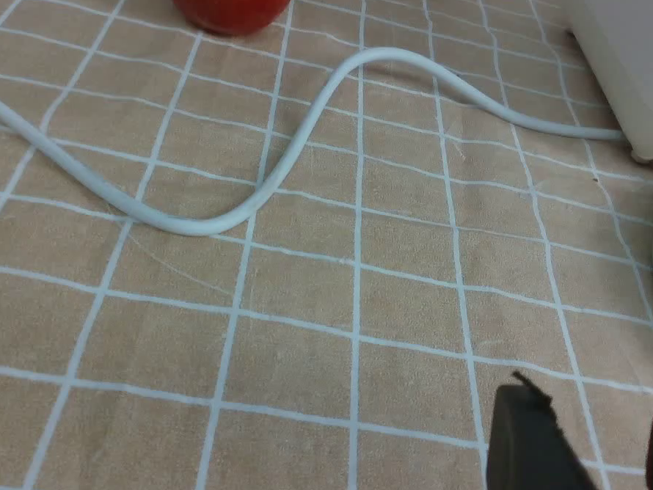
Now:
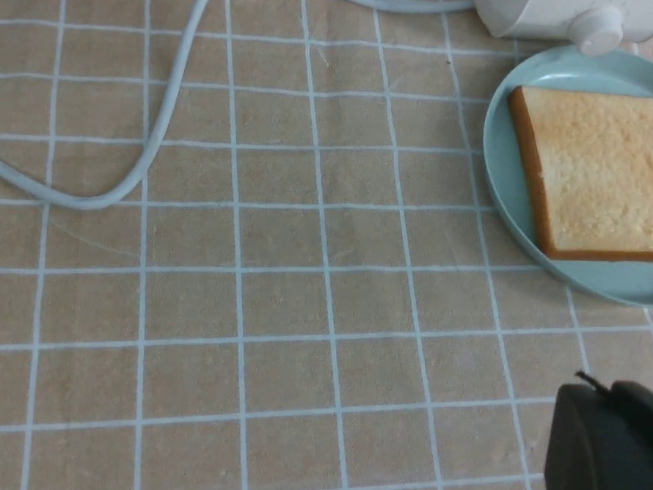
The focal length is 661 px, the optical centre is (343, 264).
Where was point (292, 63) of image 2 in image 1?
[426, 149]
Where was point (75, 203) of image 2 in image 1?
[165, 221]
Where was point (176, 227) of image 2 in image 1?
[282, 274]
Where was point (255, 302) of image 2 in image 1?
[377, 380]
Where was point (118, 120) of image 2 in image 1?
[229, 160]
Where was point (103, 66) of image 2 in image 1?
[221, 112]
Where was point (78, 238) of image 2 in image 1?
[159, 263]
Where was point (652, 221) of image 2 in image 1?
out of view
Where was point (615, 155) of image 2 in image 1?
out of view
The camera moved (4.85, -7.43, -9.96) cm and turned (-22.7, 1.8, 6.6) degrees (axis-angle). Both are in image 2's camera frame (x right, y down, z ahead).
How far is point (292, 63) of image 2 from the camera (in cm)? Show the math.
In image 1: (426, 149)
Lens distortion: small
With the camera's turn undone = (426, 149) rotated by (22.7, -1.8, -6.6) degrees = (384, -166)
Disparity in y = -166 - 63 = -229 px
Pixels from centre = -166 - 264 = -430 px
Depth = (focal length * move down - pixels from centre * move ahead) / disparity = (661 * (-7.43) - (-430) * (-9.96)) / (-229) = (-4911.23 - 4282.8) / (-229) = -9194.03 / (-229) = 40.1 cm
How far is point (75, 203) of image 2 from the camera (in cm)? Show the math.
In image 1: (165, 221)
Lens distortion: small
With the camera's turn undone = (165, 221) rotated by (22.7, -1.8, -6.6) degrees = (101, -40)
Disparity in y = -40 - 203 = -243 px
Pixels from centre = -40 - 264 = -304 px
Depth = (focal length * move down - pixels from centre * move ahead) / disparity = (661 * (-7.43) - (-304) * (-9.96)) / (-243) = (-4911.23 - 3027.84) / (-243) = -7939.07 / (-243) = 32.7 cm
